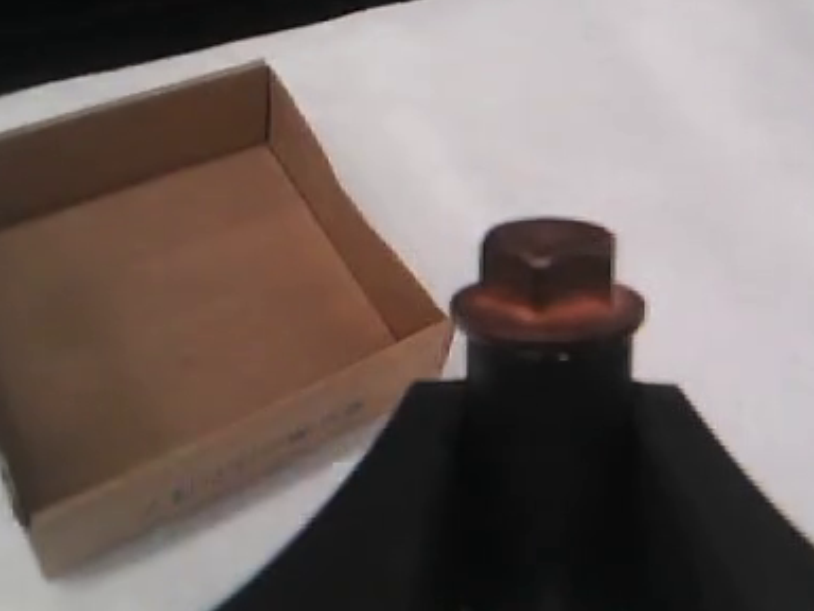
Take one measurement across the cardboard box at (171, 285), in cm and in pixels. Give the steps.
Real size ≈ 15.9 cm
Opposite edges: (92, 112), (258, 474)
Apparent size = √((258 - 92)² + (474 - 112)²) = 398 px
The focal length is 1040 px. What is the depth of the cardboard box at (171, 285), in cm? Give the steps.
Depth = focal length · real size / apparent size = 1040 · 15.9 / 398 = 41.5 cm
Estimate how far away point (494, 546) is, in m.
0.105
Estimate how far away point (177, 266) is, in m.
0.448
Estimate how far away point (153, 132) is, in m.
0.445
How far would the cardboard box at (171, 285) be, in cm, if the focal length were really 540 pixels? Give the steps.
Depth = focal length · real size / apparent size = 540 · 15.9 / 398 = 21.6 cm
